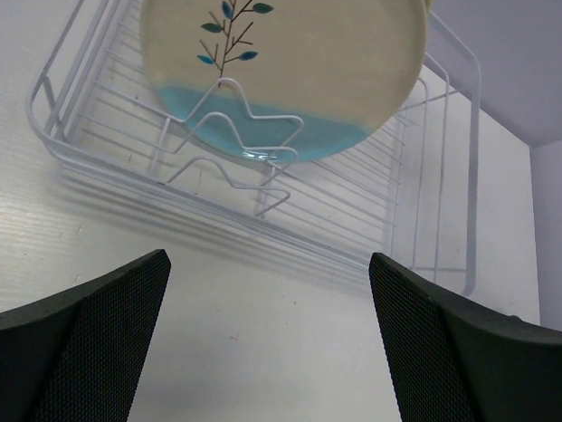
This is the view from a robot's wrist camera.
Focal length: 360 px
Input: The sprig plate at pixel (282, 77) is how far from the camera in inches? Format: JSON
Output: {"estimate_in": 10.8}
